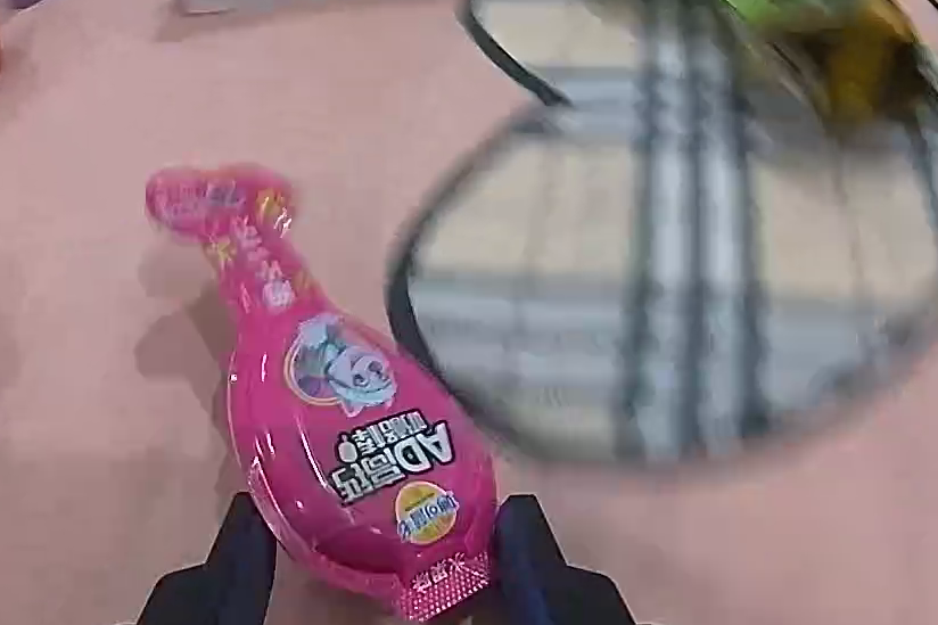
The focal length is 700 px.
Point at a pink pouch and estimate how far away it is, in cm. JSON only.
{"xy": [367, 473], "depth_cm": 11.1}
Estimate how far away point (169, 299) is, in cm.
17.1
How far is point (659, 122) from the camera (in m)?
0.165
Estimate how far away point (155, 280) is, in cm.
17.6
